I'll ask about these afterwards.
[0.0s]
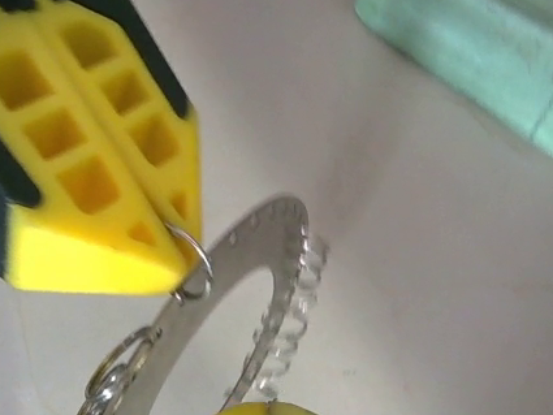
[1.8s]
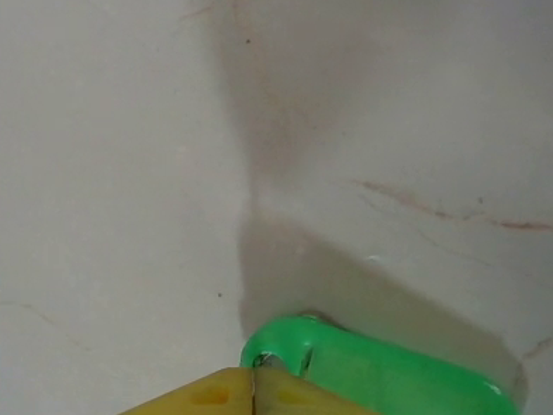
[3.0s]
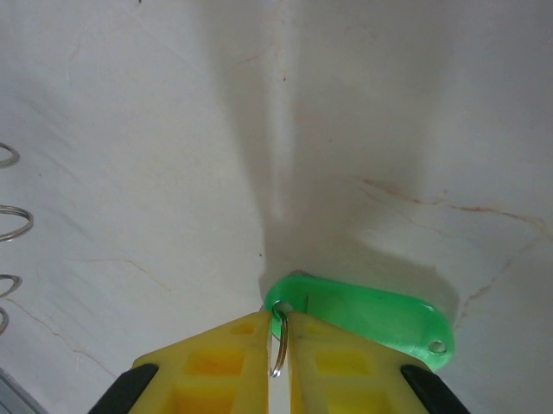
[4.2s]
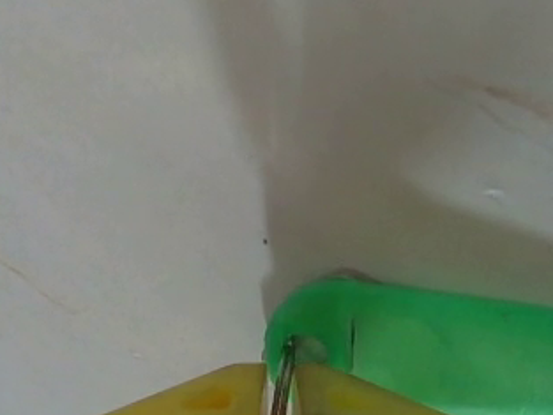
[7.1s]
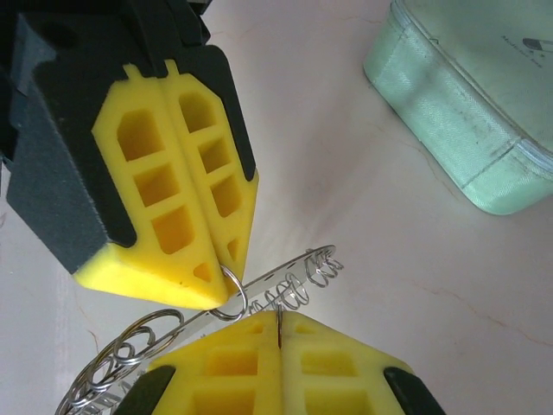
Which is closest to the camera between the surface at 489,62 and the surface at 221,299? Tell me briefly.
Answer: The surface at 221,299.
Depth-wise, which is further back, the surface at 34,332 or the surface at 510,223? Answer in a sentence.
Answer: I'd go with the surface at 510,223.
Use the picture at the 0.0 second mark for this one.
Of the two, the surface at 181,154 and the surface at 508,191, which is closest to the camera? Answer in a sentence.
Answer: The surface at 181,154 is closer.
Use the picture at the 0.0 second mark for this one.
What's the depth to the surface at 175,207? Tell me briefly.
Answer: Maybe 0.118 meters.
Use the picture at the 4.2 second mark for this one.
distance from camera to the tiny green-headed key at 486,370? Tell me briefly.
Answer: Roughly 0.090 meters from the viewpoint.
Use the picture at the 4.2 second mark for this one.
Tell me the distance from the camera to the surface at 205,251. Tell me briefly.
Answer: Depth: 0.103 meters.
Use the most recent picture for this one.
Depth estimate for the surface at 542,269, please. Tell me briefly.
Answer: About 0.330 meters from the camera.
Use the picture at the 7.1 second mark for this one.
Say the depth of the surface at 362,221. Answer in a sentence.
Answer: It's about 0.325 meters away.
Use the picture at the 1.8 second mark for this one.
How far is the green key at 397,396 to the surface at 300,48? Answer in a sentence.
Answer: It comes to 0.060 meters.
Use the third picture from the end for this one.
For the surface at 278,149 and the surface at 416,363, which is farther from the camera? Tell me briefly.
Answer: The surface at 278,149, by depth.
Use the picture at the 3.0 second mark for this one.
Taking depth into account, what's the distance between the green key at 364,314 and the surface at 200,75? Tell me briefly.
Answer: About 0.076 meters apart.
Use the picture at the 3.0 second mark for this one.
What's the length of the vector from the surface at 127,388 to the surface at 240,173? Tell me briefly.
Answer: About 0.056 meters.
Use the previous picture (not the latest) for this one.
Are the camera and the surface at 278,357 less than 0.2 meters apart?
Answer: Yep
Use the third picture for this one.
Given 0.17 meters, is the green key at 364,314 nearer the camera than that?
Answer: Yep
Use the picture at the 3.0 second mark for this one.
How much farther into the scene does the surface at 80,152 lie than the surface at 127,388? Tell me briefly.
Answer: About 0.059 meters.
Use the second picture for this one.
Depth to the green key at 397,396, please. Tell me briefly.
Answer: Roughly 0.094 meters from the viewpoint.
